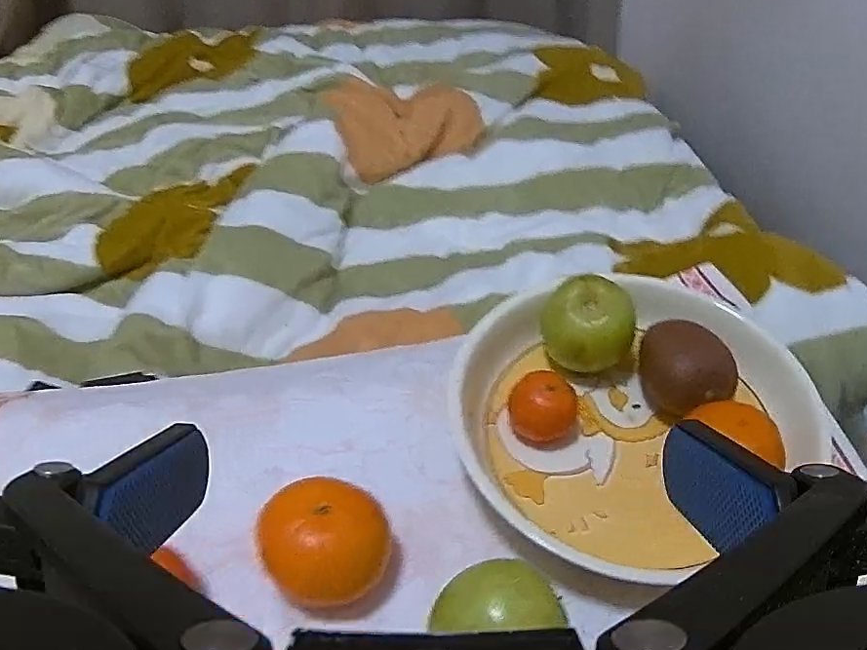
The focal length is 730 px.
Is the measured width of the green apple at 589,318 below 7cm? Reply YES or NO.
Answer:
YES
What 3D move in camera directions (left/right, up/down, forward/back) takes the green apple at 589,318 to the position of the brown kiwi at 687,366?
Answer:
4.9cm right, 2.5cm down, 1.7cm back
